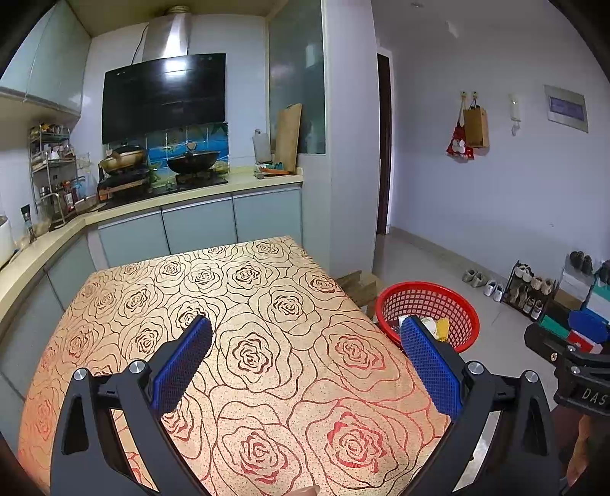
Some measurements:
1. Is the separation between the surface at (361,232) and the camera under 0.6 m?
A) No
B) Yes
A
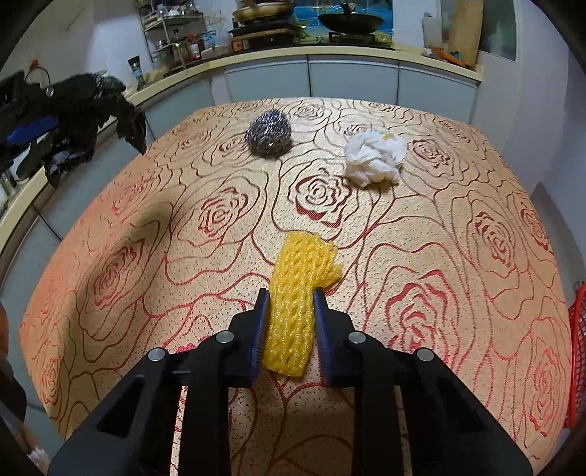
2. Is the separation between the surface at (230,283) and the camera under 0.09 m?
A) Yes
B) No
B
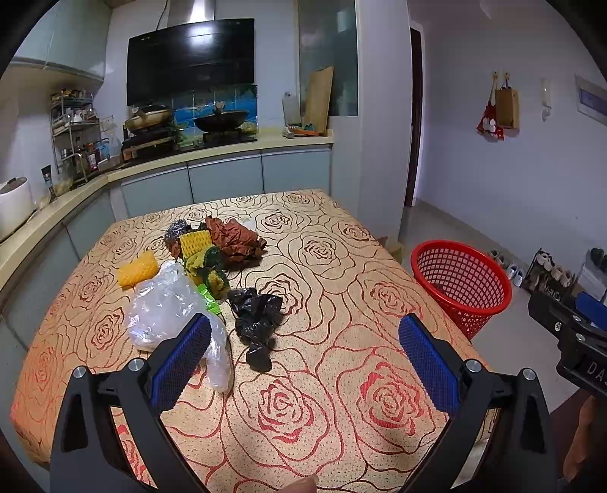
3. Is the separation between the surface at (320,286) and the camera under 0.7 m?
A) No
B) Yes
B
